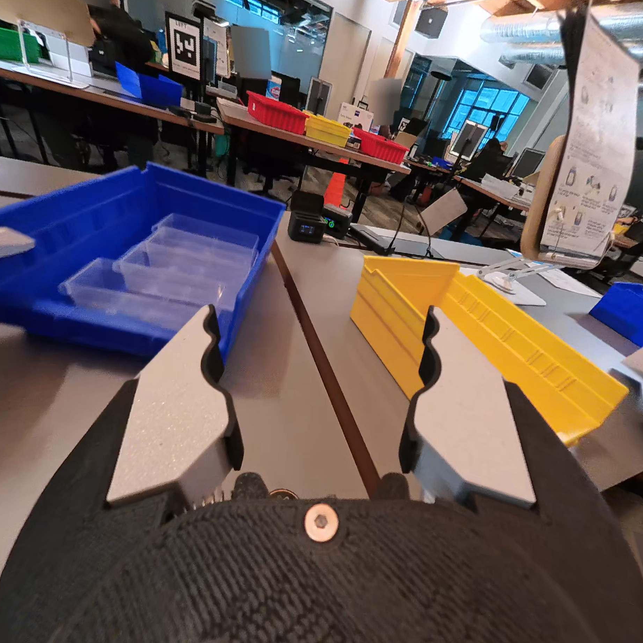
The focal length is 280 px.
Input: How far does the camera sit from the spot at column 127, row 27, in inches?
Output: ~60.3 inches
Input: The spot at column 440, row 438 and the spot at column 540, row 302: how much farther off is the second one, in inches?
Output: ~27.4 inches
Input: Would you say the spot at column 356, row 241 or the spot at column 234, row 110 is farther from the camera?
Output: The spot at column 234, row 110
Input: Depth comparison between the spot at column 631, row 277 and the spot at column 173, row 400: which is farther?
Output: The spot at column 631, row 277
Input: Please give distance of the spot at column 173, row 400 from the spot at column 127, row 27. Use inches.
Output: ~93.3 inches
Input: If you stretched a string from the spot at column 631, row 277 straight to the spot at column 440, row 438, how long would it be, in inches?
Output: ~263.5 inches
Input: Measure the straight-line distance from the spot at column 234, row 110 to the spot at column 540, row 302. Use inches.
Output: ~73.2 inches
